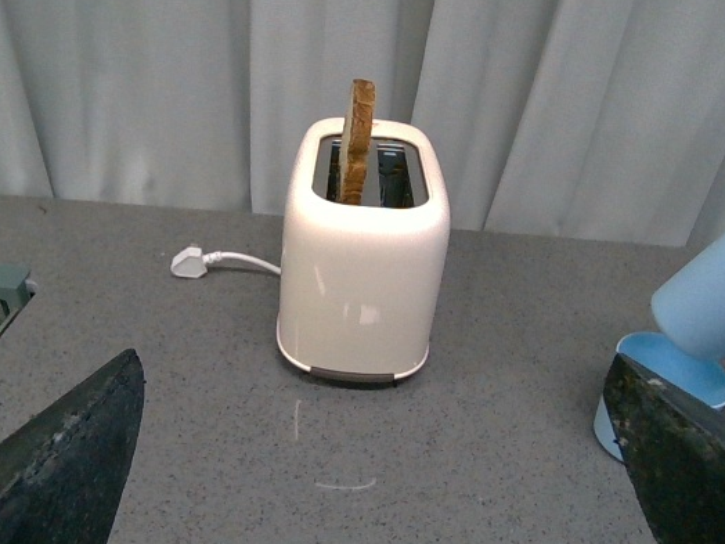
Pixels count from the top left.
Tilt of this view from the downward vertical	56 degrees
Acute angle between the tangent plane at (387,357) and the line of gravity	2 degrees
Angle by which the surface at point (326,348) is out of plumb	2 degrees
